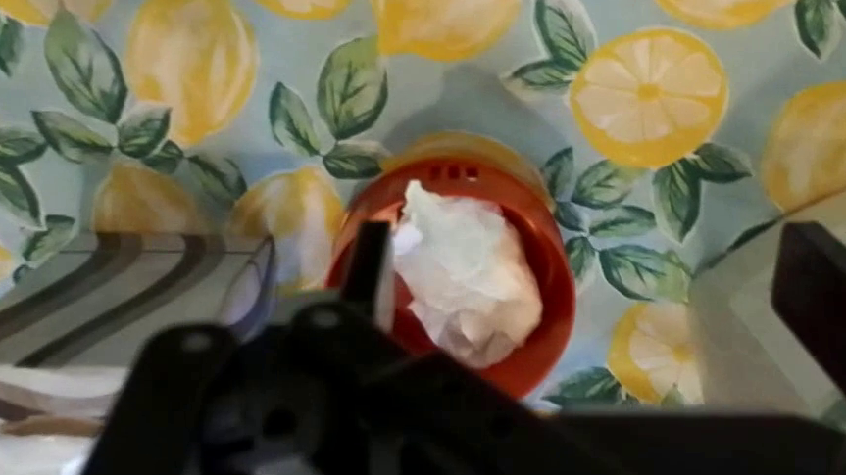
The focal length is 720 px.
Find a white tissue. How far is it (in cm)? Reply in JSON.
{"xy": [461, 264], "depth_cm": 36.1}
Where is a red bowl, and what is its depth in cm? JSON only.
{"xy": [465, 176], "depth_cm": 33.7}
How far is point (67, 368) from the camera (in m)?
0.274
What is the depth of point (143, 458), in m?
0.086
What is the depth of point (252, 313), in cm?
35.0
